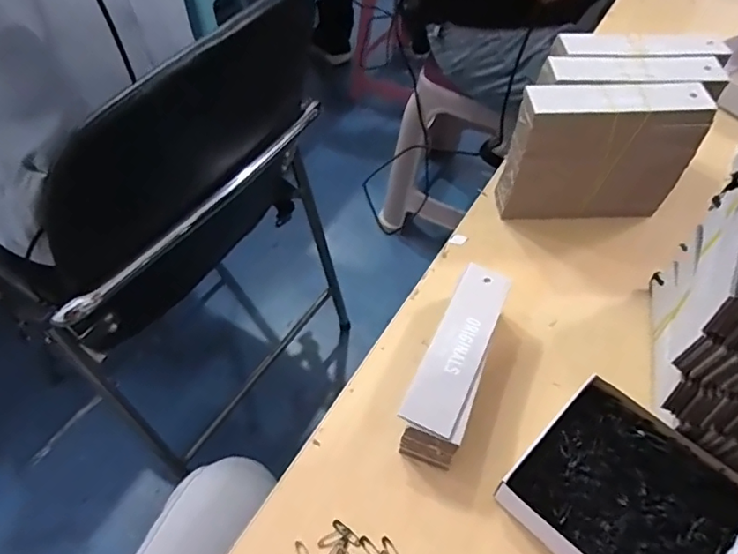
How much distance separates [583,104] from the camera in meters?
0.382

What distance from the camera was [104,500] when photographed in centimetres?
100.9

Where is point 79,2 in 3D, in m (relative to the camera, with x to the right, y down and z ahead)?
(-0.269, -0.255, 0.497)

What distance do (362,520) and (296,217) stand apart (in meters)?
1.127

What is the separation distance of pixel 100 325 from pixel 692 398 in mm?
616

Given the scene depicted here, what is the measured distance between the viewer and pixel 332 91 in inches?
69.69

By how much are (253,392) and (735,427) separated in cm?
84.3

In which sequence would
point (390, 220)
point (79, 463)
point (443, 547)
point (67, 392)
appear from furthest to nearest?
point (390, 220)
point (67, 392)
point (79, 463)
point (443, 547)

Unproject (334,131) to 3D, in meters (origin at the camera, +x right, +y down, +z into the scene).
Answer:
(-0.101, -0.427, 1.596)

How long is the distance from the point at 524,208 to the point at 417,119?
0.769m

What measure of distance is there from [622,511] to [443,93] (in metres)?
0.939

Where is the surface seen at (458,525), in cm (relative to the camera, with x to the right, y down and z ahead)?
(5.0, 14.1, 31.3)

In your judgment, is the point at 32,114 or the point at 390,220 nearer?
the point at 32,114

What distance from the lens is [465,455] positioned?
1.106 ft

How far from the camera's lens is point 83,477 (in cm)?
102.7

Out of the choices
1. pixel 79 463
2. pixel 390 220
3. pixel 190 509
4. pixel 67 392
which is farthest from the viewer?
pixel 390 220

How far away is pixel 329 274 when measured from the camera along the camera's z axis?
3.737ft

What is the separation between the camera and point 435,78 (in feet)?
3.504

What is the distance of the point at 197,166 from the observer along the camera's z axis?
62.9 cm

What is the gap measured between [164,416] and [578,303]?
3.058 feet

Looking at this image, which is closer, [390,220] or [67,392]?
[67,392]

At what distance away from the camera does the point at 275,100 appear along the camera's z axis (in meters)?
0.713

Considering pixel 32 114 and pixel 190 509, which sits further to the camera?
pixel 32 114
